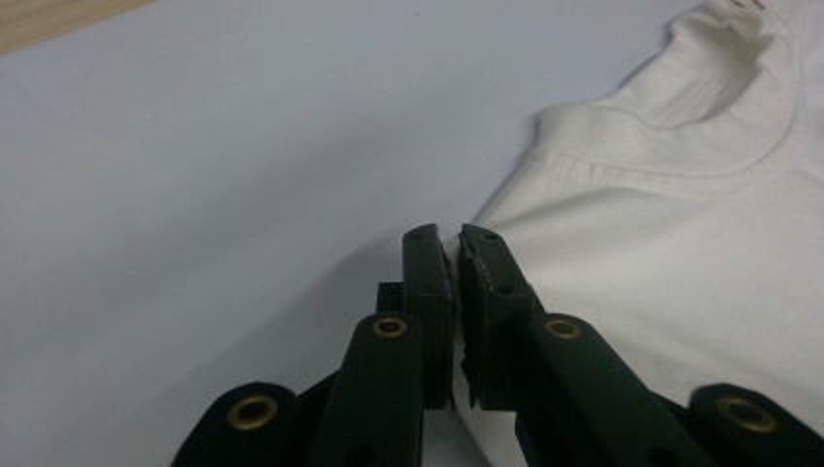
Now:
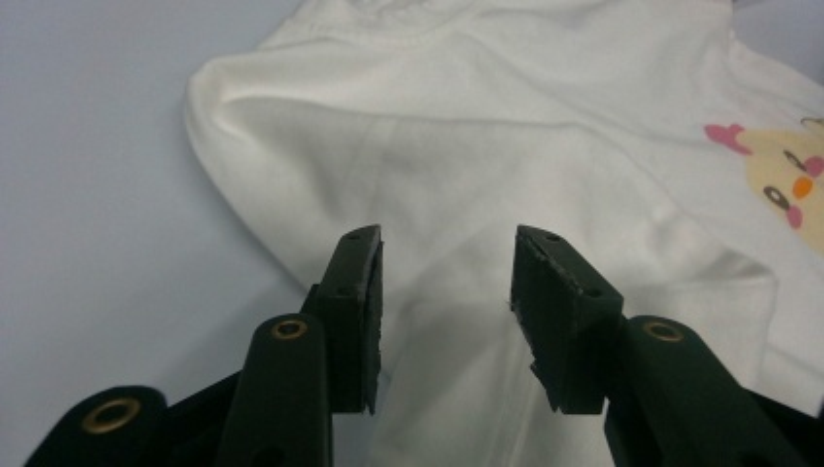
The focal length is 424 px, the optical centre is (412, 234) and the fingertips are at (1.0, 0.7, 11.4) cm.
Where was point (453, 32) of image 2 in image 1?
[789, 169]
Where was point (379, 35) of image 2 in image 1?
[695, 178]
